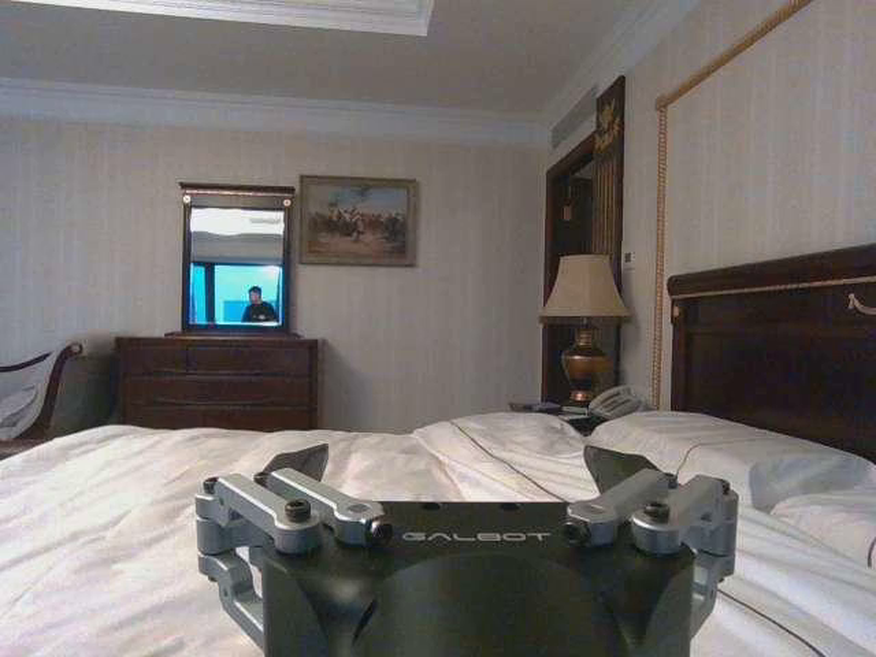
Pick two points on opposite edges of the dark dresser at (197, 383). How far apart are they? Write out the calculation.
Real span: about 112.4 cm
Edges: (119, 383), (316, 383)
Span in pixels = 316 - 119 = 197 px
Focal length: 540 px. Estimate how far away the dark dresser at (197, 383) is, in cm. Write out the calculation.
Distance from the camera = focal length * real span / span in pixels = 540 * 112.4 / 197 = 308.1 cm
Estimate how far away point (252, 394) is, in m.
3.17
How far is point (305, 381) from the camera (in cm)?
320.5
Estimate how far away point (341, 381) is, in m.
3.73
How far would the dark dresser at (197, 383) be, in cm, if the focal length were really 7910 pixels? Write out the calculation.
Distance from the camera = focal length * real span / span in pixels = 7910 * 112.4 / 197 = 4513.1 cm
